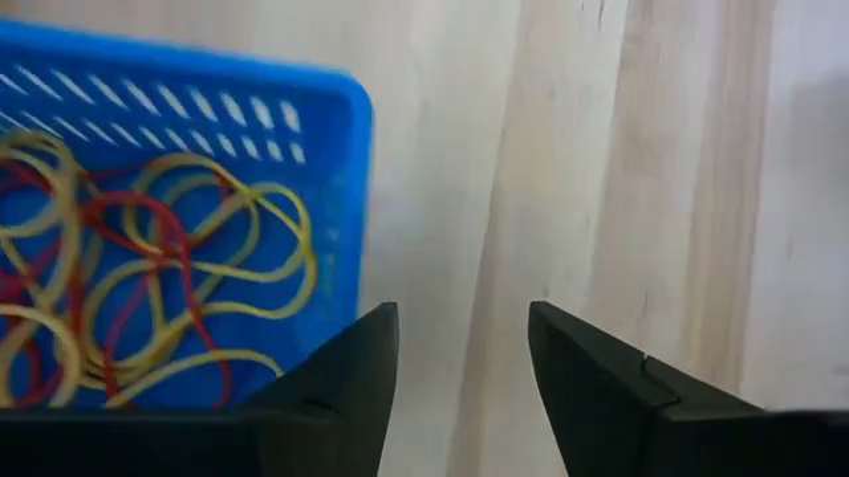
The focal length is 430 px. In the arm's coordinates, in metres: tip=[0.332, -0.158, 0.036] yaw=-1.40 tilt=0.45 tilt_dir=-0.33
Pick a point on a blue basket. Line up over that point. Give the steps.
Blue basket: at (137, 101)
Spot straight below the gripper: (425, 299)
Offset right in the picture ~ -0.084 m
Offset up in the picture ~ 0.056 m
Picture right, in the arm's axes = (cos(yaw), sin(yaw)) = (cos(-1.40), sin(-1.40)) = (0.170, -0.985)
Picture up, in the arm's axes = (-sin(yaw), cos(yaw)) = (0.985, 0.170)
Move = offset right * picture right + offset up * picture up = -0.084 * (0.170, -0.985) + 0.056 * (0.985, 0.170) = (0.041, 0.092) m
Target = tip + move = (0.332, -0.158) + (0.041, 0.092) = (0.373, -0.066) m
Length of the move = sqrt(0.041**2 + 0.092**2) = 0.101 m
Lined up already (within 0.02 m)? 0.101 >= 0.02, so no
